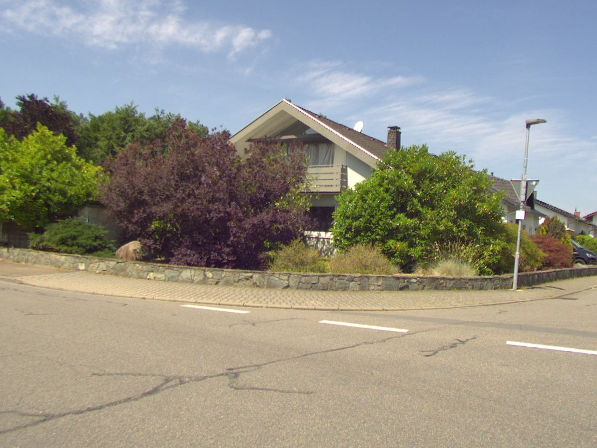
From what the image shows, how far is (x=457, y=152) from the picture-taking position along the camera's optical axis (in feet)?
59.3

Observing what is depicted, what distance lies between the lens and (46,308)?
8.49 metres

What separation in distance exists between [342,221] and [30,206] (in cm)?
1113

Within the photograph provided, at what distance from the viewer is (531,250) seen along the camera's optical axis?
18.8 meters

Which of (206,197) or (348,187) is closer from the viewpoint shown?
(206,197)

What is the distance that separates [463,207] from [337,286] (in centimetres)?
723

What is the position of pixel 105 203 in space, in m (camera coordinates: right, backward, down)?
(-5.67, -14.46, -0.56)

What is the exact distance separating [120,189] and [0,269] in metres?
4.22

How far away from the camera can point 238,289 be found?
11896mm

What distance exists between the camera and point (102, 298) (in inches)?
402

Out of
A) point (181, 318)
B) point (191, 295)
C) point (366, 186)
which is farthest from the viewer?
point (366, 186)

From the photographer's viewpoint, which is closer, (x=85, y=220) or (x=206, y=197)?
(x=206, y=197)

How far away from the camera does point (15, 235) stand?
18.6m

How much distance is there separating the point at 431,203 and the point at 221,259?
804 cm

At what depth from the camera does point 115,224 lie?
18.2 metres

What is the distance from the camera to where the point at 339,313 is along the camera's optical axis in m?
9.39

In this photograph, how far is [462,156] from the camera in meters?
19.1

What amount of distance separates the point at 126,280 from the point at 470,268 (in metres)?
10.5

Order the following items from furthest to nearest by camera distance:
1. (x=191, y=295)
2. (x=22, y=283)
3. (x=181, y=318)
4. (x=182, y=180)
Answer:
(x=182, y=180) > (x=22, y=283) > (x=191, y=295) > (x=181, y=318)

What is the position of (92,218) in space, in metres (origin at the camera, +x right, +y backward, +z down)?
(-7.29, -17.39, -0.18)

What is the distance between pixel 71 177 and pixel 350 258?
33.5 feet

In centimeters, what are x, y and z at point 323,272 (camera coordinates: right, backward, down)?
(64, -1268, 120)

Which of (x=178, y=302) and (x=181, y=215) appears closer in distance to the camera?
(x=178, y=302)
